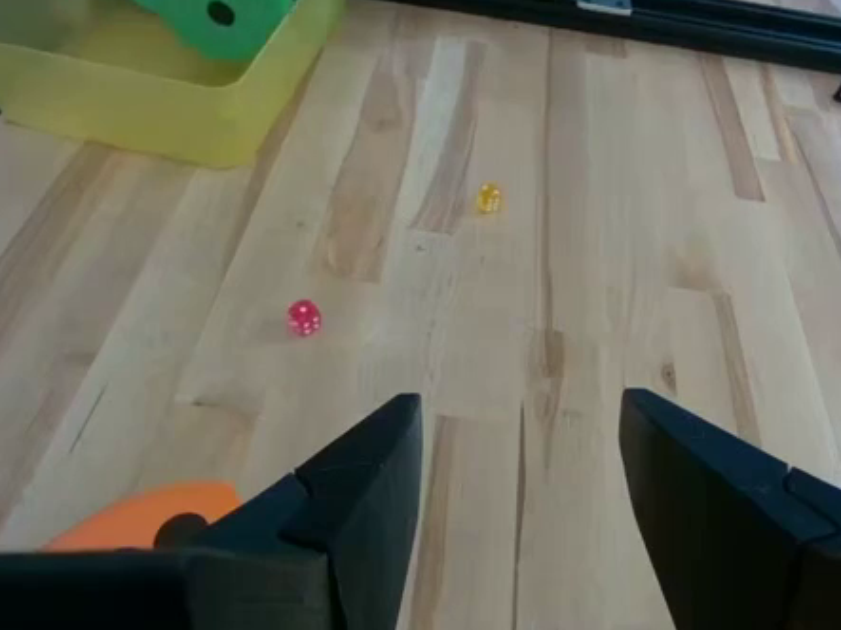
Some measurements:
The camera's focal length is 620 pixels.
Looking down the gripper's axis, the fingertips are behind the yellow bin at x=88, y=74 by 29 centimetres.
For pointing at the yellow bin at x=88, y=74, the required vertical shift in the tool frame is up.
